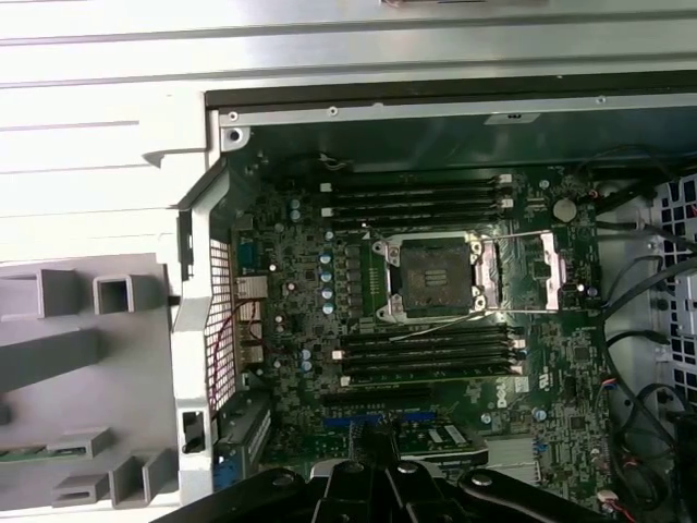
Next, the distance between the point at 557,302 and the point at 248,471. (in millimeters)
=> 239 mm
How far does the point at 173,290 lie from the point of view of this shot, in millimeters?
=> 380 mm
What's the depth of the point at 248,471 in this frame, in millimeters?
=> 256 mm
From this vantage point, how far off is the point at 437,99, in millimeters?
=> 216 mm
Compared with the point at 74,390, is the point at 557,302 farther from the camera? Reply YES or NO.
=> NO
